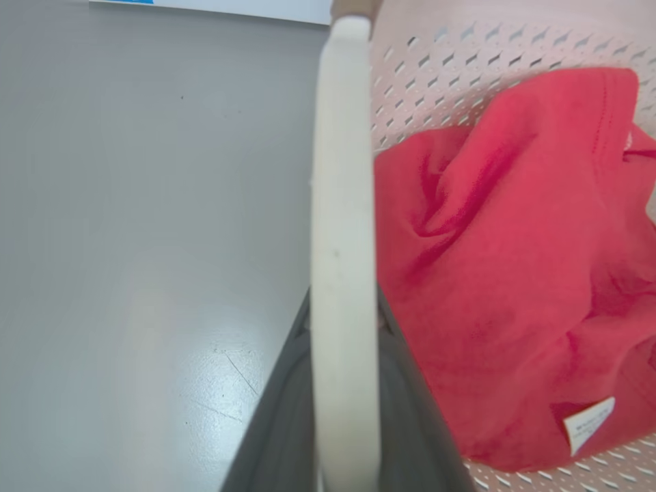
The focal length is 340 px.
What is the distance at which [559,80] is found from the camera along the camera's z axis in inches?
5.52

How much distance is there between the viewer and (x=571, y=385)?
150mm

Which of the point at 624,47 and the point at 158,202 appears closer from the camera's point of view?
the point at 624,47

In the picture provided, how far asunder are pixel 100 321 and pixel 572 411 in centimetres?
24.4

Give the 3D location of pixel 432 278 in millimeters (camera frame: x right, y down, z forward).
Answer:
(46, 14, 144)

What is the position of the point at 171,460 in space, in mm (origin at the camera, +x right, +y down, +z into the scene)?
(-83, 114, 180)

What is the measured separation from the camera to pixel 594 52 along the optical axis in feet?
0.44

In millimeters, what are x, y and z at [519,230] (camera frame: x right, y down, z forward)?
(83, -7, 137)

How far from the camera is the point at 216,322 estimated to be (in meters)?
0.19

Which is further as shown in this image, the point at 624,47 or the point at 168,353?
the point at 168,353

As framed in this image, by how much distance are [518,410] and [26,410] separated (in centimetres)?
24.7

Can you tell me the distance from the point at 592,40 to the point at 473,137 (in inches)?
2.57

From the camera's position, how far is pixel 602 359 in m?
0.14

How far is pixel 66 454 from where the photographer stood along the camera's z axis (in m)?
0.17

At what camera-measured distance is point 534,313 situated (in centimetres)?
13.7

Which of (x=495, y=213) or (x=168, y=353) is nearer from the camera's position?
(x=495, y=213)

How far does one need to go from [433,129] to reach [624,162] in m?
0.10

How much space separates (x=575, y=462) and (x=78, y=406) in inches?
10.07

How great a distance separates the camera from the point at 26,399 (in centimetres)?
17.6

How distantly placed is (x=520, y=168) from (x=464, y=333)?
0.08m

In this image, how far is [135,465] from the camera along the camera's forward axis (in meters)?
0.18
